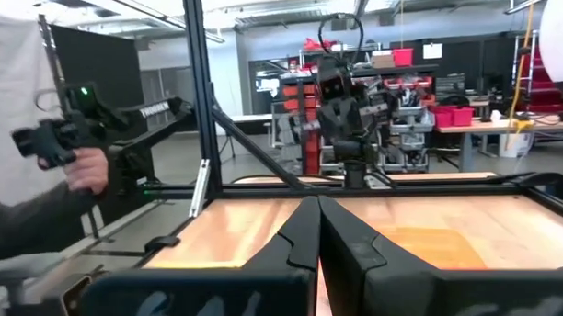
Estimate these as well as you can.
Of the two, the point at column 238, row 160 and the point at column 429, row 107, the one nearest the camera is the point at column 429, row 107.
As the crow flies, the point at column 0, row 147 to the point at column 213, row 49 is 351 cm.
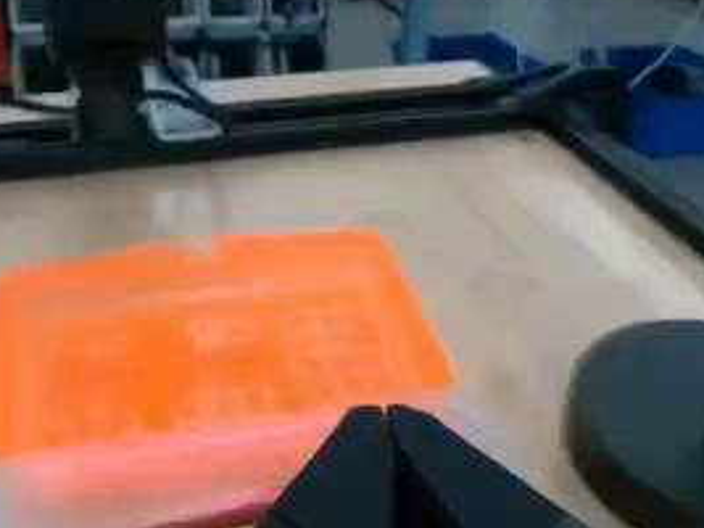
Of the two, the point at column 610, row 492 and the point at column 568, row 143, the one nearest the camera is the point at column 610, row 492.
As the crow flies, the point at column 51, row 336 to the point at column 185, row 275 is 8 cm.
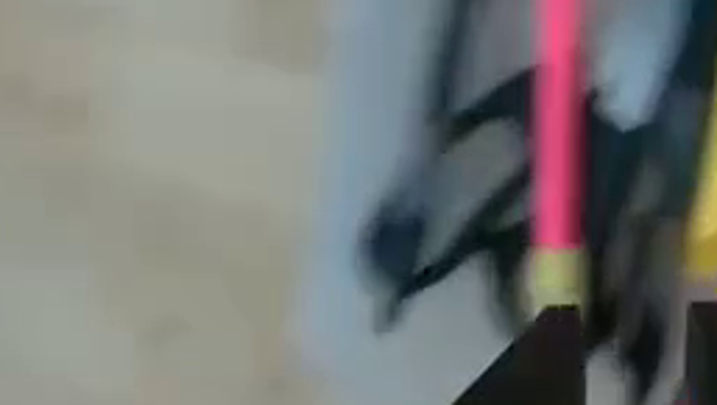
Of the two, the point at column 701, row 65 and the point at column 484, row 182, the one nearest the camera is the point at column 701, row 65.
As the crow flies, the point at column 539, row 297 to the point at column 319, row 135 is 8 cm.
